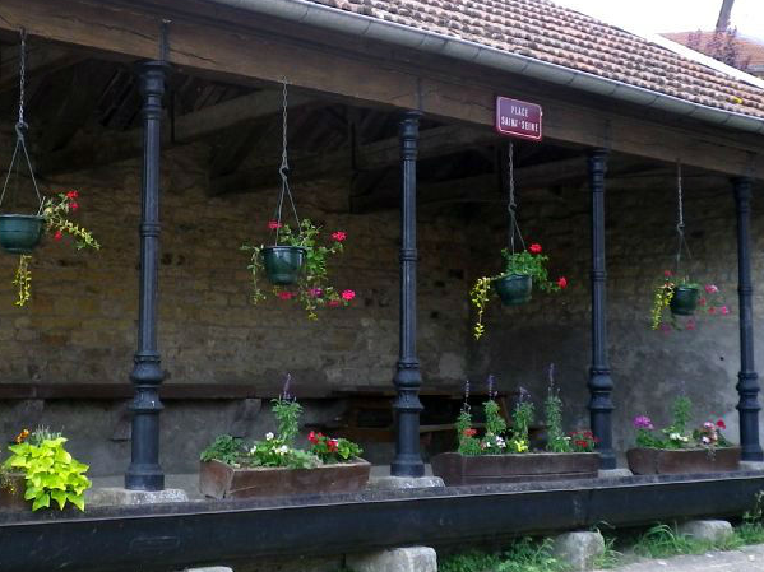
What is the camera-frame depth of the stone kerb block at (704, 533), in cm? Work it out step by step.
Edges: (675, 531), (734, 531)
Real size across the line of sight: about 35.7 cm
Size in the image = 734 - 675 = 59 px
Focal length: about 1200 px
Distance from the camera = focal length * real size / size in the image = 1200 * 35.7 / 59 = 726.1 cm
